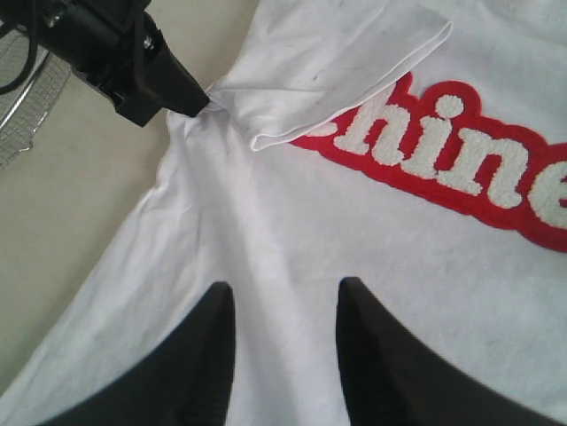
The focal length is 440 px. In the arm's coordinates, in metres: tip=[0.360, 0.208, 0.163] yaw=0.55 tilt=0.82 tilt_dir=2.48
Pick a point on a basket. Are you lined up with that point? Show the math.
Basket: at (27, 116)
Spot straight below the gripper: (373, 351)
Offset right in the picture ≈ -0.315 m
Offset up in the picture ≈ 0.217 m
Picture right, in the arm's axes = (cos(yaw), sin(yaw)) = (cos(0.55), sin(0.55)) = (0.853, 0.523)
Picture up, in the arm's axes = (-sin(yaw), cos(yaw)) = (-0.523, 0.853)
Move = offset right · picture right + offset up · picture up = -0.315 · (0.853, 0.523) + 0.217 · (-0.523, 0.853) = (-0.382, 0.020) m
Target = tip + move = (0.360, 0.208) + (-0.382, 0.020) = (-0.022, 0.228) m
Distance to move = √((-0.382)² + 0.020²) = 0.383 m
Lined up (within 0.02 m)? 0.383 ≥ 0.02, so no
